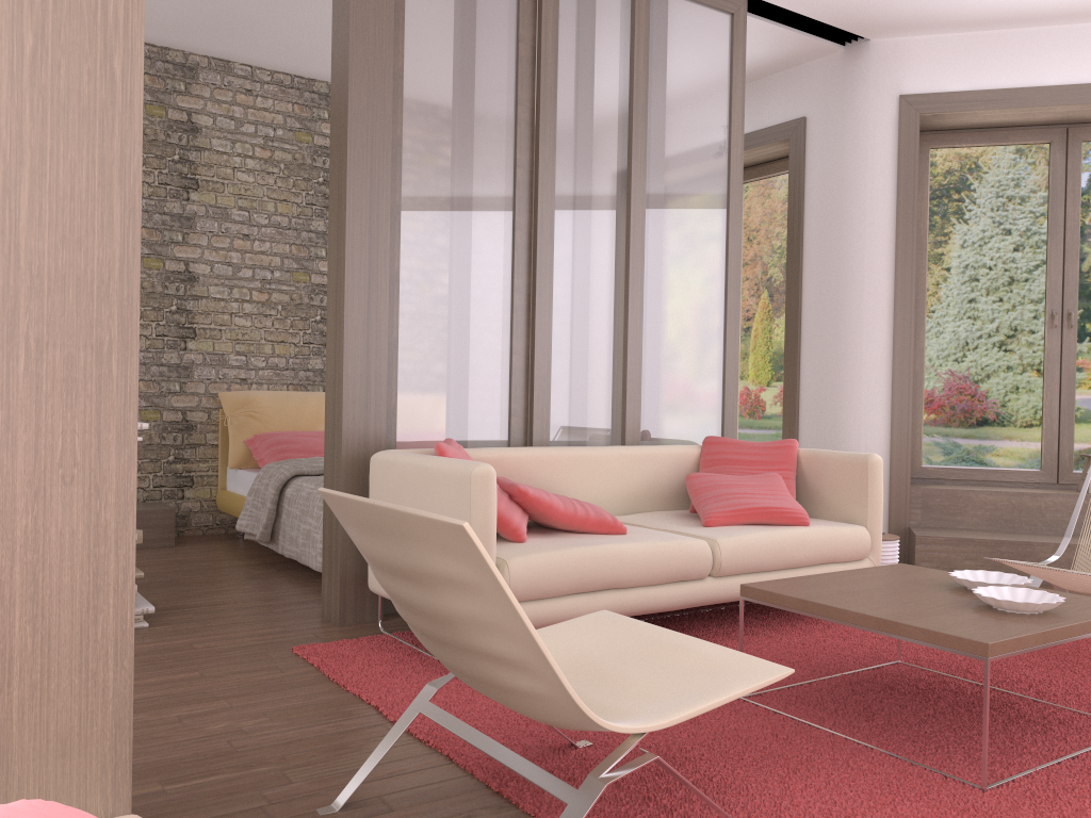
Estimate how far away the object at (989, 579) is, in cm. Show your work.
Endpoints: (953, 578), (1031, 578)
True span ≈ 25.0 cm
Span in the image = 1031 − 953 = 78 px
Focal length ≈ 940 px
Distance from the camera = focal length × true span ÷ span in the image = 940 × 25.0 ÷ 78 = 301.3 cm
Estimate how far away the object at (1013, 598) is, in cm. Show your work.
Endpoints: (972, 592), (1065, 598)
True span ≈ 27.4 cm
Span in the image = √((1065 − 972)² + (598 − 592)²) = 93 px
Distance from the camera = focal length × true span ÷ span in the image = 940 × 27.4 ÷ 93 = 276.9 cm
